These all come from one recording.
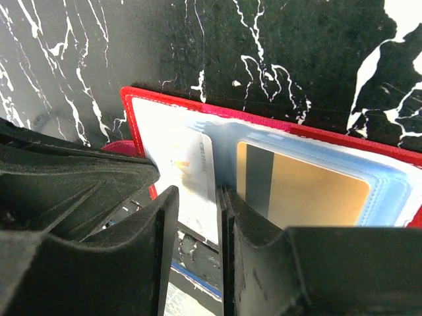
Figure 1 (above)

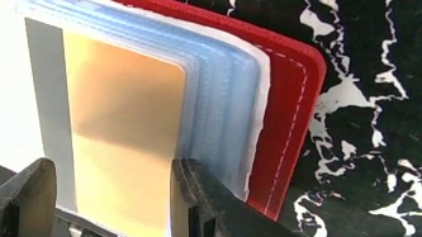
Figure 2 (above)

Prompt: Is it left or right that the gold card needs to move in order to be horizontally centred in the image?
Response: right

